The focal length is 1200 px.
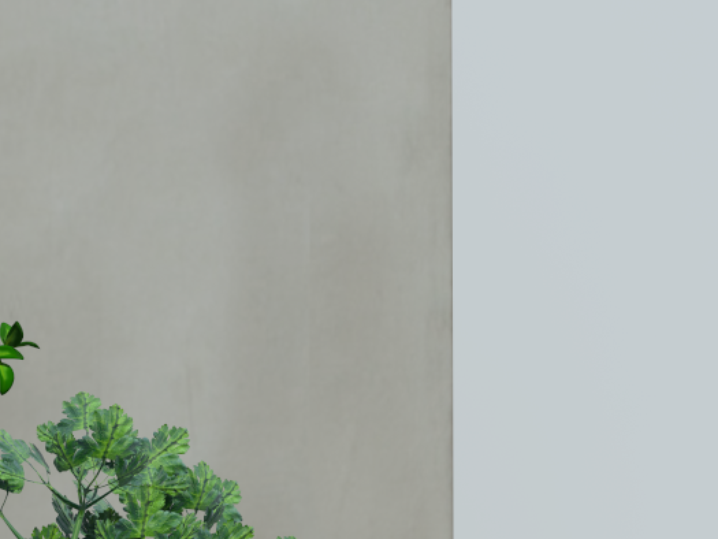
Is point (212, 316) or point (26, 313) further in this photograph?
point (212, 316)

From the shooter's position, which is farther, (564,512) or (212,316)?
(564,512)

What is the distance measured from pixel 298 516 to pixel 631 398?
64 cm

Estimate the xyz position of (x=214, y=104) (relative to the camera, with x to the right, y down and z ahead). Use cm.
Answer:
(-16, -19, 135)

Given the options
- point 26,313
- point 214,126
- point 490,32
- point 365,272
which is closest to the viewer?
point 26,313

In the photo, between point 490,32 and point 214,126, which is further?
point 490,32

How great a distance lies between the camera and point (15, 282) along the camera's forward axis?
1.25 m

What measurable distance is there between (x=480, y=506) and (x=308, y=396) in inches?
15.7

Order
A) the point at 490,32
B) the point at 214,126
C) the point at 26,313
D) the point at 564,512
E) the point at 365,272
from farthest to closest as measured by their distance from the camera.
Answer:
the point at 564,512, the point at 490,32, the point at 365,272, the point at 214,126, the point at 26,313

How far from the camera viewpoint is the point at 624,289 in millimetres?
1841

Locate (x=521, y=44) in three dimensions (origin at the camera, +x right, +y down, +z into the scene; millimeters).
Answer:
(232, -319, 1696)

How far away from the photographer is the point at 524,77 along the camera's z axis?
5.59ft

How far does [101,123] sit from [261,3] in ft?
0.79

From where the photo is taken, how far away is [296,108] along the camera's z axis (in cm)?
140

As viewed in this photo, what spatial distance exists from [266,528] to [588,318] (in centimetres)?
62

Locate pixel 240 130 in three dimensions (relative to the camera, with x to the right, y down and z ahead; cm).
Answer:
(-14, -16, 137)

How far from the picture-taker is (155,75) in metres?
1.30

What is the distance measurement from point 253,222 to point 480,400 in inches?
19.3

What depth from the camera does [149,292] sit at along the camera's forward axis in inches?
52.3

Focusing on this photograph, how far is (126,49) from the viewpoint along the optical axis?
128 centimetres

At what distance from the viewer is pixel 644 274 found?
6.11 ft

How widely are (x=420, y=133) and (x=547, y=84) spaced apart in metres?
0.31

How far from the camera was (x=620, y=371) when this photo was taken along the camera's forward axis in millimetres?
1849
